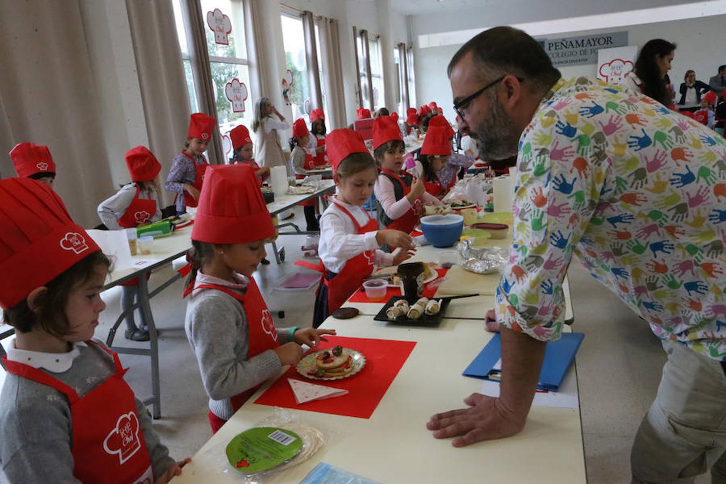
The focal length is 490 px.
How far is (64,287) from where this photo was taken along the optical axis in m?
0.93

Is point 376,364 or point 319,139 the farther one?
point 319,139

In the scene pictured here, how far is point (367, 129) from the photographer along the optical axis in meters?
6.10

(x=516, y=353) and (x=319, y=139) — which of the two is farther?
(x=319, y=139)

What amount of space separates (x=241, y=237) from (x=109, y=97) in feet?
13.6

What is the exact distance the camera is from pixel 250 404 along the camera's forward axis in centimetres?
115

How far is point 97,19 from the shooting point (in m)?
4.39

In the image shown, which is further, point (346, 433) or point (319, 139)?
point (319, 139)

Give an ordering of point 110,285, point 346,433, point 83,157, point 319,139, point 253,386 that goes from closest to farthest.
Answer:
1. point 346,433
2. point 253,386
3. point 110,285
4. point 83,157
5. point 319,139

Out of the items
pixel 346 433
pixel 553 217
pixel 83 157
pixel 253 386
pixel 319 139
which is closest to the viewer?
pixel 553 217

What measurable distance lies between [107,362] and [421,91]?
48.1ft

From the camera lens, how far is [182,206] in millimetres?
4188

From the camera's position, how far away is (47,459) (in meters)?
0.86

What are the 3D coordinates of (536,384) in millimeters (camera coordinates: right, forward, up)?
(341, 963, -279)

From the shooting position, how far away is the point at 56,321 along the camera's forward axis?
930 mm

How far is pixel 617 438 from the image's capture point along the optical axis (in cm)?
205

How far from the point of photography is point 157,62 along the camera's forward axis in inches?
197

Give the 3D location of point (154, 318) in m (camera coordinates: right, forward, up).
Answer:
(-1.60, 3.77, -0.58)

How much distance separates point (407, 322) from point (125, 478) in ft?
2.68

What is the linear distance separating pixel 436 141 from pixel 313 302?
154 cm

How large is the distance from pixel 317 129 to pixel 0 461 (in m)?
6.68

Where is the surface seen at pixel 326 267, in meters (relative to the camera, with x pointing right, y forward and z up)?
(-0.16, 2.10, -0.11)

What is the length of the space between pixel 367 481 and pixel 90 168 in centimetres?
449
